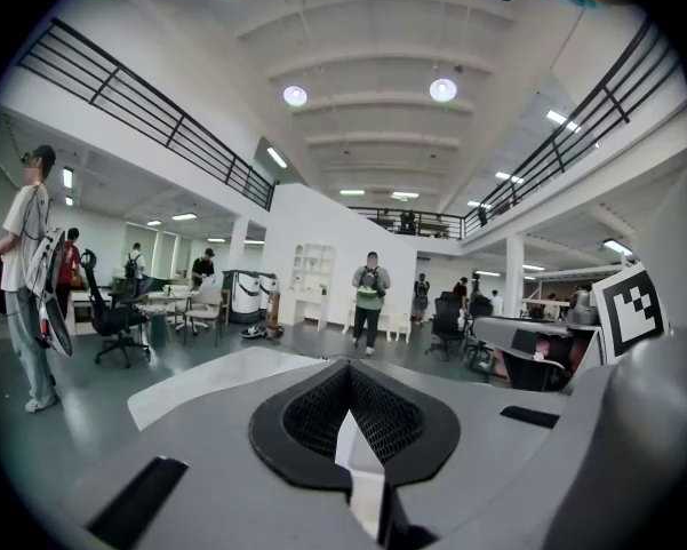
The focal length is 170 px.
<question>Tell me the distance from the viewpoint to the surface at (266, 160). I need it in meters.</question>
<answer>Roughly 5.516 m from the viewpoint.</answer>
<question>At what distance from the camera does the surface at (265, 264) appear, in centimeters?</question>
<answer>About 413.9 cm.</answer>
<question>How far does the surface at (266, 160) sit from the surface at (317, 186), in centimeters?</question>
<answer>Best guess: 226.3 cm.</answer>
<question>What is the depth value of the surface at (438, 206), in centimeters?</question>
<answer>About 684.2 cm.</answer>
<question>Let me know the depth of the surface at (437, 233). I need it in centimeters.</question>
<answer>The depth is 519.1 cm.</answer>
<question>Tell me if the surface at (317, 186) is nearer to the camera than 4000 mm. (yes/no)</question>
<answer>no</answer>
